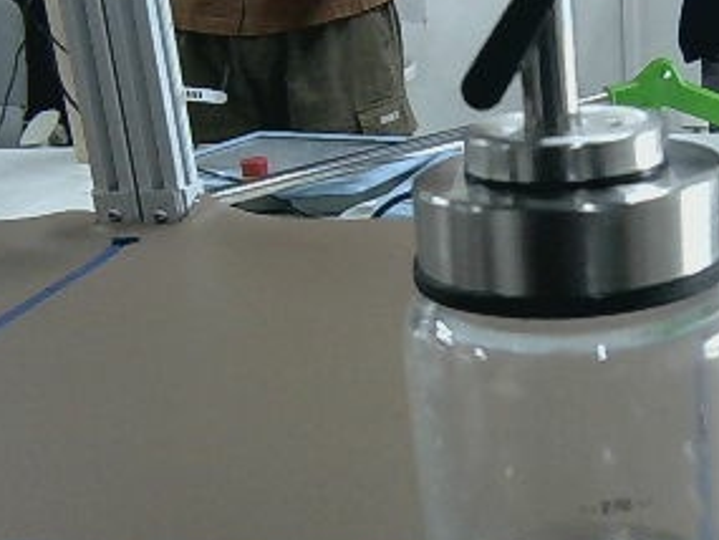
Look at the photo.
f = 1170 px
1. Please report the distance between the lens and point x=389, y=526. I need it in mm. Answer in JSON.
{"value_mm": 405}
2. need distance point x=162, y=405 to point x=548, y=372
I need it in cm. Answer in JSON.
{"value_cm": 37.7}
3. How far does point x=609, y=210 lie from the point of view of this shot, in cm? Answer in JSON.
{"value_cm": 16.7}
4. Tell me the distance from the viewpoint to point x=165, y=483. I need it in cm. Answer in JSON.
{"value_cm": 45.7}
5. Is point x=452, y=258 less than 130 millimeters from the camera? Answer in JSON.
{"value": false}
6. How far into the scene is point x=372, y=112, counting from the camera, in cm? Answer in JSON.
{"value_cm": 182.1}
